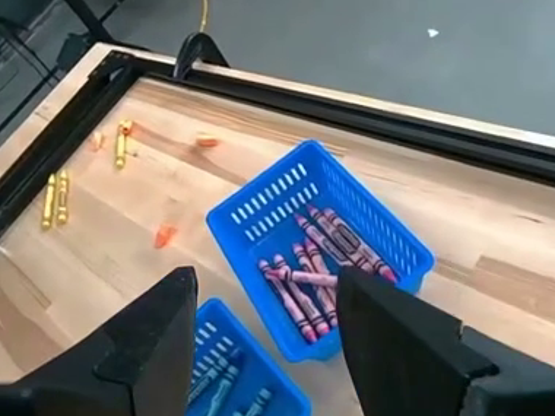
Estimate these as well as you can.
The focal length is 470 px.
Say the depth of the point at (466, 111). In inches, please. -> Roughly 58.1 in.
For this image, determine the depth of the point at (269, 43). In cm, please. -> 203.2 cm or so.
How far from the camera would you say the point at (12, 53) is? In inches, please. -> 117.0 in or so.
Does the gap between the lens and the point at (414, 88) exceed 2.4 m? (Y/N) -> N.
